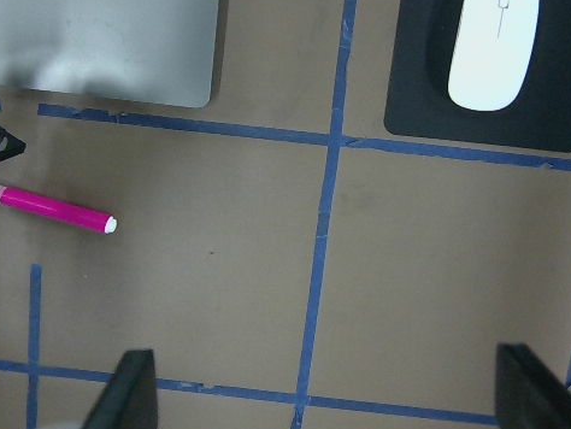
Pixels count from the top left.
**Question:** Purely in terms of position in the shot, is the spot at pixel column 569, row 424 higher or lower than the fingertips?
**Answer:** lower

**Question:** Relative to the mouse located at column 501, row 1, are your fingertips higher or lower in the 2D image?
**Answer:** lower

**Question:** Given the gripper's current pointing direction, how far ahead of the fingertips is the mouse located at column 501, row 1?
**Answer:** 10.9 inches

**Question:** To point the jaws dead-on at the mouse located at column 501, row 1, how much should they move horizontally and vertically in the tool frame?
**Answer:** 6.1 inches to the right, then 6.0 inches up

